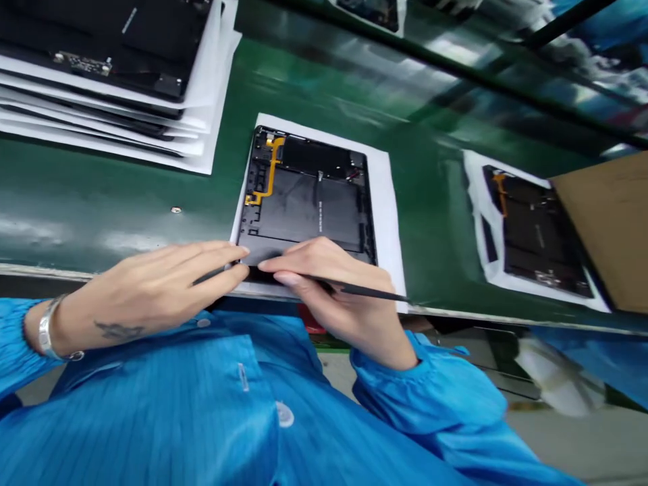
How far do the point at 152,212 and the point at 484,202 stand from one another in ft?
1.503

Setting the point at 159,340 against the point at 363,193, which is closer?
the point at 159,340

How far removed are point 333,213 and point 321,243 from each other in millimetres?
105

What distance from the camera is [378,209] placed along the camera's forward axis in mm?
309

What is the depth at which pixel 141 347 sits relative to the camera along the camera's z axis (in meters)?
0.137

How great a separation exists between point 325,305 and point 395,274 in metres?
0.143

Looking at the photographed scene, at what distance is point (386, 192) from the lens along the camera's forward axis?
1.085 ft

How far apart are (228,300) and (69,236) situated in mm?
264

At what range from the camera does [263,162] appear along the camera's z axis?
0.235m

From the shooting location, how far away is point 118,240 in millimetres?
124

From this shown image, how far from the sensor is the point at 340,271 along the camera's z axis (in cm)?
15.7

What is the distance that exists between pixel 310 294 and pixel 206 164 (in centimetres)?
18.1

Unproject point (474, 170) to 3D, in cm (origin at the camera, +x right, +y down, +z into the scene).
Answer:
(21.2, -15.2, 47.4)

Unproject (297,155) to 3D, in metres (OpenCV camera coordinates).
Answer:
(-0.029, -0.138, 0.267)

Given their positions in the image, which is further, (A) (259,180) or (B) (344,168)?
(B) (344,168)

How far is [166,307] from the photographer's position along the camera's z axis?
9.7 centimetres

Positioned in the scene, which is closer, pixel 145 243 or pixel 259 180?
pixel 145 243

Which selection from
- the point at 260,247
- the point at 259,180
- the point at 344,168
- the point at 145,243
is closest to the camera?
the point at 145,243

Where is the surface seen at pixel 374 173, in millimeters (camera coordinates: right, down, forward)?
(57, -117, 328)

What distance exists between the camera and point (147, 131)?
0.135 metres

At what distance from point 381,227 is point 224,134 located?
0.230 metres

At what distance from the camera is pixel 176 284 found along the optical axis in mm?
106

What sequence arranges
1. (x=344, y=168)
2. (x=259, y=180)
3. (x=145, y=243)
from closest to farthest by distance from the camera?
(x=145, y=243)
(x=259, y=180)
(x=344, y=168)
